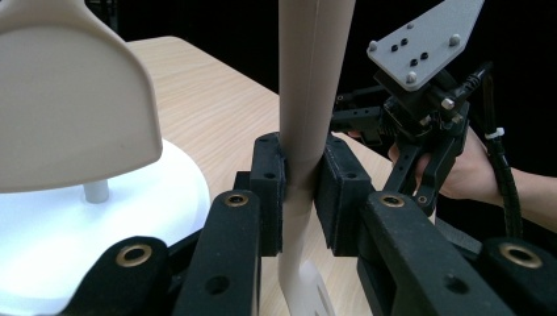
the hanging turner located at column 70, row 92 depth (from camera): 151 millimeters
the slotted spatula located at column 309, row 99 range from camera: 79 millimeters
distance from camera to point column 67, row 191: 257 millimeters
